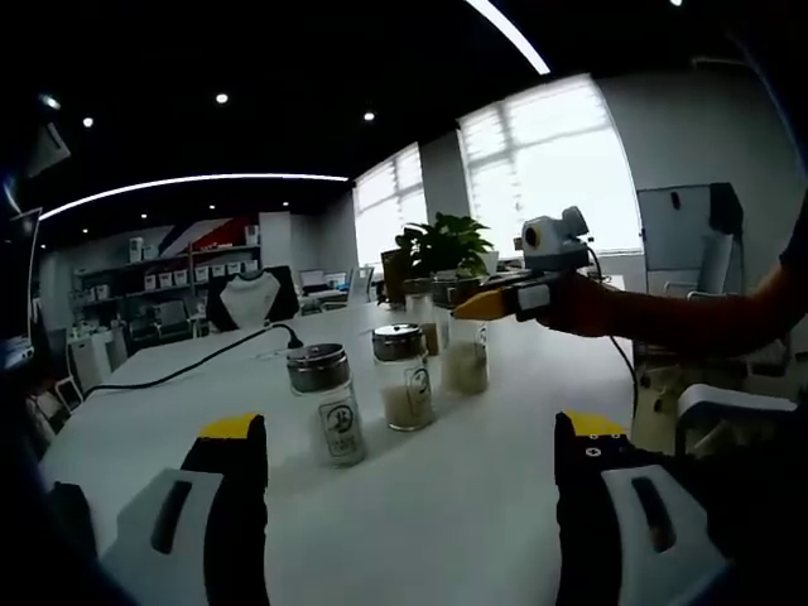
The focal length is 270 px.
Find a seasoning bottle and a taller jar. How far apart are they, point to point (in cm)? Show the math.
Seasoning bottle: pixel (399, 352), depth ≈ 20.7 cm
Taller jar: pixel (463, 352), depth ≈ 26.1 cm
Difference in the image plane ≈ 6.3 cm
Depth difference = 26.1 - 20.7 = 5.4 cm
Total distance = √(difference in the image plane² + depth difference²) = √(6.3² + 5.4²) = 8.3 cm
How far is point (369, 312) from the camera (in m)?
1.05
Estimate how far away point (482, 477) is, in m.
0.14
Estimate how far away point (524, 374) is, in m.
0.29
